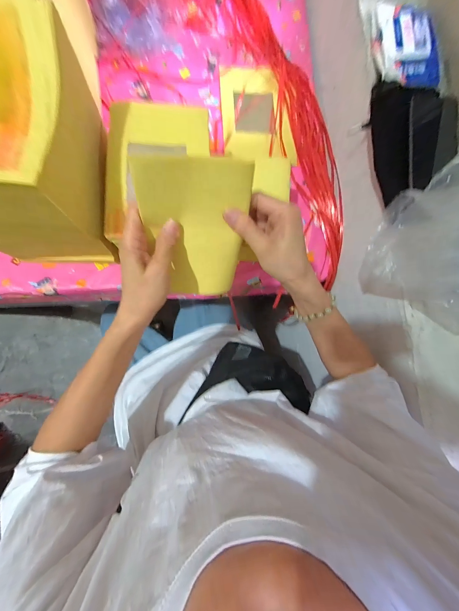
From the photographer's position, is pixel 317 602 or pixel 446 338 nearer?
pixel 317 602

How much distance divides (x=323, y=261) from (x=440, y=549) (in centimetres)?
40.5

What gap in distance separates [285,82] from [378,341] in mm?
571

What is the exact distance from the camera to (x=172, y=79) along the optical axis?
486mm

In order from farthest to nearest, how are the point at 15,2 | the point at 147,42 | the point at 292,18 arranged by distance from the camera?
the point at 292,18 → the point at 147,42 → the point at 15,2

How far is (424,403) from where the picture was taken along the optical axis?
0.326 m

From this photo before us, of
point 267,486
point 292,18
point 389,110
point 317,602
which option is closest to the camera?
point 317,602

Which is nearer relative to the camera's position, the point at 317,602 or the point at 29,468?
the point at 317,602

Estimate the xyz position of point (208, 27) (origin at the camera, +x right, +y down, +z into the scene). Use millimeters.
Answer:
(-48, -629, 509)

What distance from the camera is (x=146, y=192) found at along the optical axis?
21.0 centimetres

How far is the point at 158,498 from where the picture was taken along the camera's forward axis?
0.731 ft

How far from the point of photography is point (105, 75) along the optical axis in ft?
1.500

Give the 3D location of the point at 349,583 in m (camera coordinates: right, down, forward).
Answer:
(0.077, 0.178, 0.144)

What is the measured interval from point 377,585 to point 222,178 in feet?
1.088

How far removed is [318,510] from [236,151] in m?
0.579

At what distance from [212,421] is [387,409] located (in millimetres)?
230

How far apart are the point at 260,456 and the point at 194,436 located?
3.53 inches

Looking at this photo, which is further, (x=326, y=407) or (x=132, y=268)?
(x=326, y=407)

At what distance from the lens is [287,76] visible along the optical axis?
490 millimetres

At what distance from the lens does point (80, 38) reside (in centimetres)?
41.2

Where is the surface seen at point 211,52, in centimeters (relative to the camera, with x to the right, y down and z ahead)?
(-4.1, -56.8, 50.5)

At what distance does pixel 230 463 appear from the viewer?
24.9 cm

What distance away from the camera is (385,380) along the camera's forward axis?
0.320 meters
